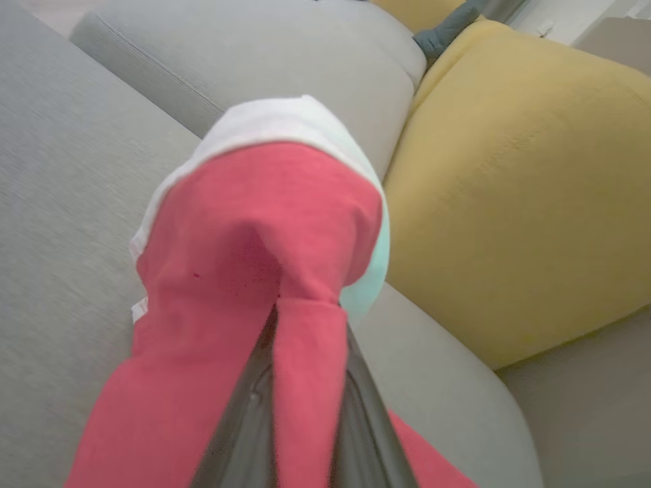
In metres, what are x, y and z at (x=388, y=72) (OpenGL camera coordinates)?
(0.231, 0.640, -1.312)

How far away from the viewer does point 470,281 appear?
1.529 ft

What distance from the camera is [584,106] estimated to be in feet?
1.201

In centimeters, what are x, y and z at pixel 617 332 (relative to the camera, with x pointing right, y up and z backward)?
(39.4, -12.0, -45.6)

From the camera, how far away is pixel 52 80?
0.297 meters

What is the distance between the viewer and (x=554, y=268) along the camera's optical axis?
423 mm

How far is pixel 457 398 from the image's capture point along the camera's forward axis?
351mm

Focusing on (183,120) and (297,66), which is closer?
(183,120)

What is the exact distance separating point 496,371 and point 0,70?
743mm

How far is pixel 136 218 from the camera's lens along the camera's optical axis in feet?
0.811

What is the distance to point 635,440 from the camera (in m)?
0.359

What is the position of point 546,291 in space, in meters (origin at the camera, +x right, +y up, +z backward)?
(0.284, -0.062, -0.442)

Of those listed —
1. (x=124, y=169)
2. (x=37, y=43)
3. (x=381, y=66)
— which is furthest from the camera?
(x=381, y=66)

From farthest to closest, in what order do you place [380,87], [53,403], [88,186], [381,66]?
[381,66] > [380,87] > [88,186] > [53,403]

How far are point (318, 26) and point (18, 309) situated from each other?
1.207 meters

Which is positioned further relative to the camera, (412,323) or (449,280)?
(449,280)

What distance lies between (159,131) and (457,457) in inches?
16.84

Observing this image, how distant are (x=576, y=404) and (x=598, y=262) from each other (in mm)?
192

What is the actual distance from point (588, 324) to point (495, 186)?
0.238 meters

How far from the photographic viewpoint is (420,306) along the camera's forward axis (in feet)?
1.681

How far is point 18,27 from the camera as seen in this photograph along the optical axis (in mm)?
328

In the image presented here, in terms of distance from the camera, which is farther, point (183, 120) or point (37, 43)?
point (183, 120)

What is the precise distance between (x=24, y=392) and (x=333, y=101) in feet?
2.366
